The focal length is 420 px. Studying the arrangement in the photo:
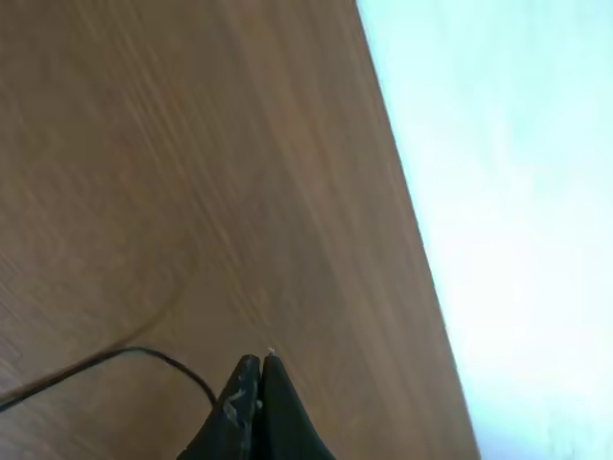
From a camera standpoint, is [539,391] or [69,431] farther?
[539,391]

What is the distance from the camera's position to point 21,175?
0.700 feet

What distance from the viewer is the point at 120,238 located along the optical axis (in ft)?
0.839

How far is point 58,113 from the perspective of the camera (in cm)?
22.4

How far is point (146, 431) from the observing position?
11.02 inches

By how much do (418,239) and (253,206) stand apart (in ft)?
0.821

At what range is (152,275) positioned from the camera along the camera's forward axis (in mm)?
274

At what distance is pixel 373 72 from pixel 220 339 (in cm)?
29.4

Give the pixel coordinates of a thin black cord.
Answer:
[87, 364]

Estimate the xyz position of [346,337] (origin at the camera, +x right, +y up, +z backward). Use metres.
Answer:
(0.040, -0.110, -0.429)

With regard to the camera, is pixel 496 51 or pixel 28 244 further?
pixel 496 51

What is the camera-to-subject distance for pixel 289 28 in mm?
338

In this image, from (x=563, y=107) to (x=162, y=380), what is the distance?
0.367 metres

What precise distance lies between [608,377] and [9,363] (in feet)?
1.807

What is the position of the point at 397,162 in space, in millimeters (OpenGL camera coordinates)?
(98, 73, -462)

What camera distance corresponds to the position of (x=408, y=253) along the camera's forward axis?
0.493 metres

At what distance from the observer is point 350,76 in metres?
0.395

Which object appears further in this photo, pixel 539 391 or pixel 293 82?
pixel 539 391
